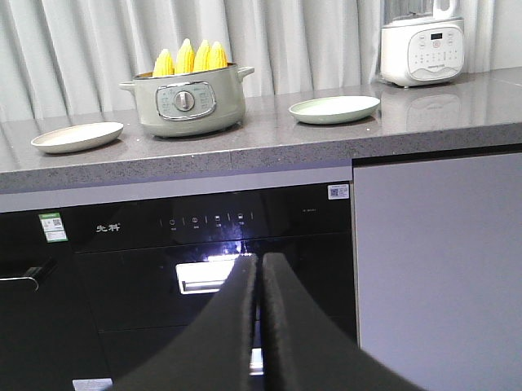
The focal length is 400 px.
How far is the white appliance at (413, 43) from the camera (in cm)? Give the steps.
Physical span: about 21.7 cm
Opposite edges: (381, 43), (463, 43)
Span in the image = 463 - 381 = 82 px
Depth = focal length * physical span / span in the image = 400 * 21.7 / 82 = 105.9 cm
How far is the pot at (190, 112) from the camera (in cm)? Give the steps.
Physical span: about 12.3 cm
Opposite edges: (186, 73), (193, 134)
Span in the image = sqrt((193 - 186)^2 + (134 - 73)^2) = 61 px
Depth = focal length * physical span / span in the image = 400 * 12.3 / 61 = 80.7 cm
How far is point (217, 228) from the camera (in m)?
0.83
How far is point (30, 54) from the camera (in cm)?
134.1
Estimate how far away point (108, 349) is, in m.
0.96
